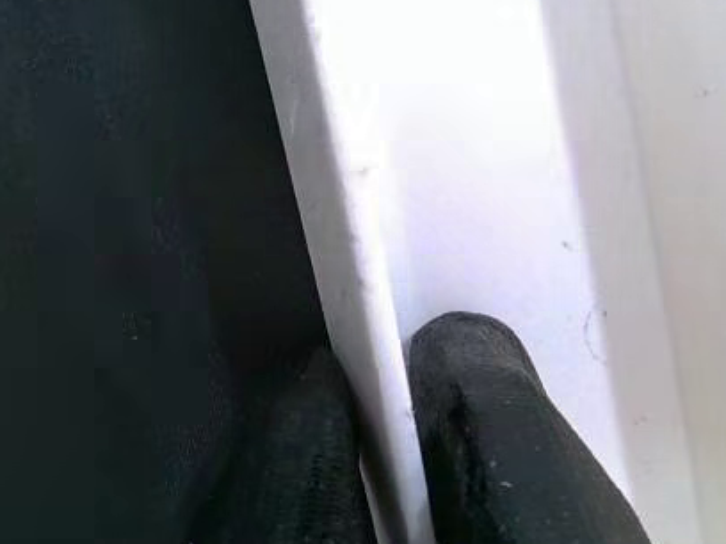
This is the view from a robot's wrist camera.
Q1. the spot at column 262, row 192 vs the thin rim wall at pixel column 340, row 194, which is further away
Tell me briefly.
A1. The spot at column 262, row 192 is the more distant one.

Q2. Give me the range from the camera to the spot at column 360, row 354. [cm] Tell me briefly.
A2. I'd estimate 7.7 centimetres.

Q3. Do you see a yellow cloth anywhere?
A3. Nope.

